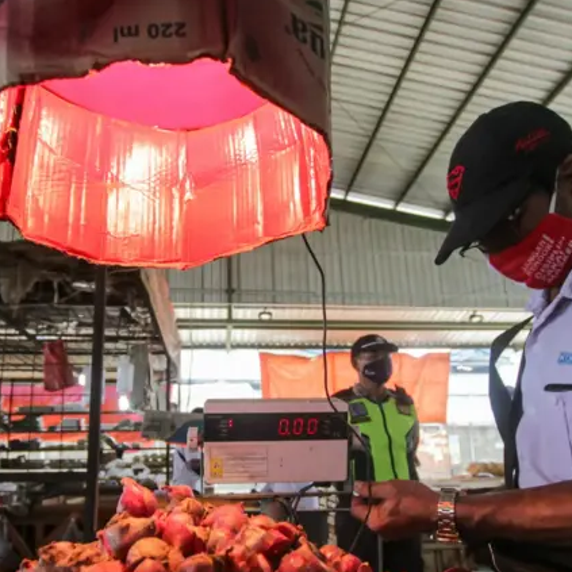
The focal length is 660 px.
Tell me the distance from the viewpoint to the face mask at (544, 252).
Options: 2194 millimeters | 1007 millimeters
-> 1007 millimeters
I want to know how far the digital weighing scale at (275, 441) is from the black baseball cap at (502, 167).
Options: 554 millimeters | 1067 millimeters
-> 554 millimeters
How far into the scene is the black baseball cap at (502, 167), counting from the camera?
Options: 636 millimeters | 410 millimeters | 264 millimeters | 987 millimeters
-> 987 millimeters
